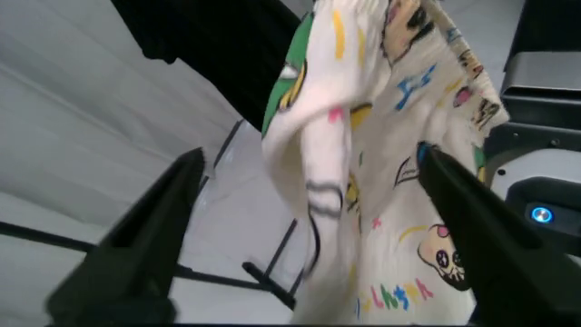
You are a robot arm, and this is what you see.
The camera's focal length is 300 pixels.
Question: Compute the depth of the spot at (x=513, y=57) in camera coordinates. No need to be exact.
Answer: Estimated at 0.3 m.

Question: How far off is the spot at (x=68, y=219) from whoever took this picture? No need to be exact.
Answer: I'd say 1.2 m.

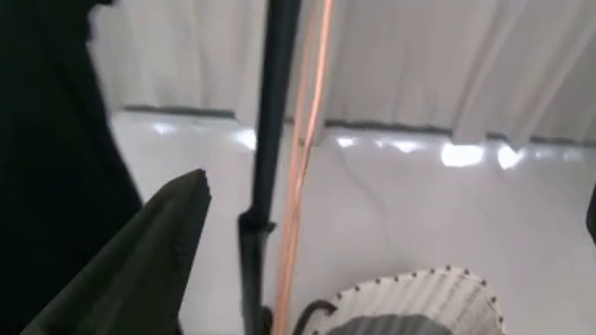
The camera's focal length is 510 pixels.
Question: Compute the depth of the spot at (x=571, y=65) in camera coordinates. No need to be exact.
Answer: Estimated at 1.3 m.

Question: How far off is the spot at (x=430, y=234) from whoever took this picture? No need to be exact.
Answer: I'd say 1.4 m.

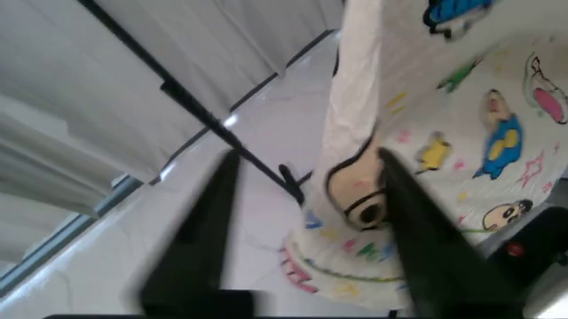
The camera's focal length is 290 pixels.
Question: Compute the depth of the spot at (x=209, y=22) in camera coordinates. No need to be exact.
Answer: Estimated at 1.3 m.

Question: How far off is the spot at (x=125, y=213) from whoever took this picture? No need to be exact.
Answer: I'd say 1.7 m.

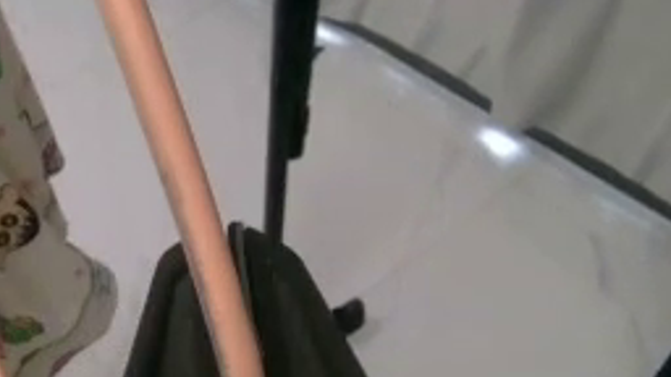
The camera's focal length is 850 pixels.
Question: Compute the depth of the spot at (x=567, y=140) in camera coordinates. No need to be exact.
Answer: Estimated at 1.7 m.

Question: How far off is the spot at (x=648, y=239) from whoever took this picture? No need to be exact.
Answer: I'd say 1.6 m.

